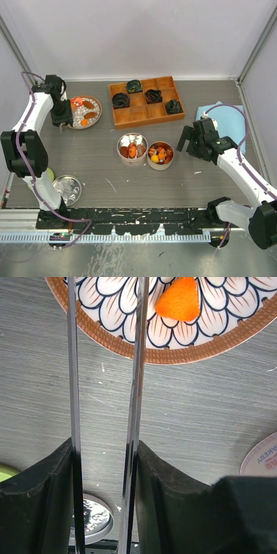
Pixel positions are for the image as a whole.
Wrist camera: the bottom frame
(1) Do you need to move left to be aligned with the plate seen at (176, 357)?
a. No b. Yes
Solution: a
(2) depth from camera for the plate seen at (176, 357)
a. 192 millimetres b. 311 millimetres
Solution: a
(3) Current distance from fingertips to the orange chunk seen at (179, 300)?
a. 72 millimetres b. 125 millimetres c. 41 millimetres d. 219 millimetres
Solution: b
